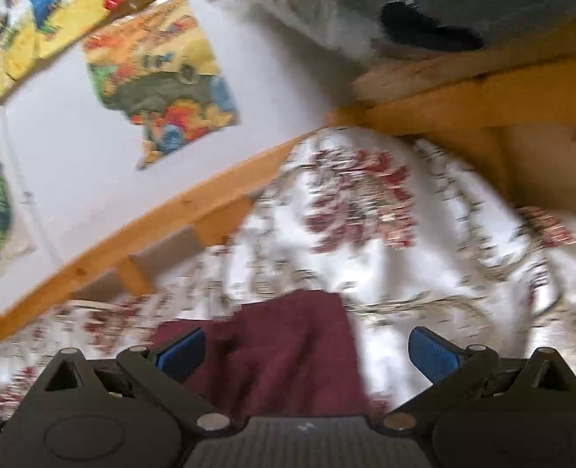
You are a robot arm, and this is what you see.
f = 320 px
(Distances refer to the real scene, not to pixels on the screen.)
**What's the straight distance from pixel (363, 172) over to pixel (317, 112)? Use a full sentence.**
In the real scene, pixel (363, 172) and pixel (317, 112) are separated by 315 mm, point to point.

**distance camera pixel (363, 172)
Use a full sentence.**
The picture puts pixel (363, 172) at a depth of 382 mm.

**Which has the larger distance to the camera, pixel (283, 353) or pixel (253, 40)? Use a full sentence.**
Of pixel (283, 353) and pixel (253, 40), the more distant from the viewpoint is pixel (253, 40).

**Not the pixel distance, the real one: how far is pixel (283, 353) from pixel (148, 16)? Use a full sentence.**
From pixel (283, 353) to pixel (148, 16) it is 726 mm.

